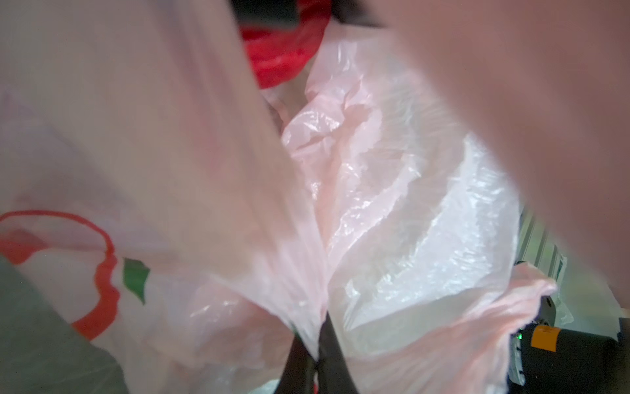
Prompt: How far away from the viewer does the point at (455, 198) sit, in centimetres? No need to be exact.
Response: Maybe 9 cm.

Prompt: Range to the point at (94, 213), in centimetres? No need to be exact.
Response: 9 cm or so.

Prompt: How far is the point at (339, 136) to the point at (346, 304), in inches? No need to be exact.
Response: About 3 in apart.

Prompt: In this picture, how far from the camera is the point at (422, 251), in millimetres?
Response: 95 mm, roughly.

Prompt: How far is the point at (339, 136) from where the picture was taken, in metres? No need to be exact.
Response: The point at (339, 136) sits about 0.09 m away.

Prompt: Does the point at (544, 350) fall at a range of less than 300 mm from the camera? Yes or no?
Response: Yes.

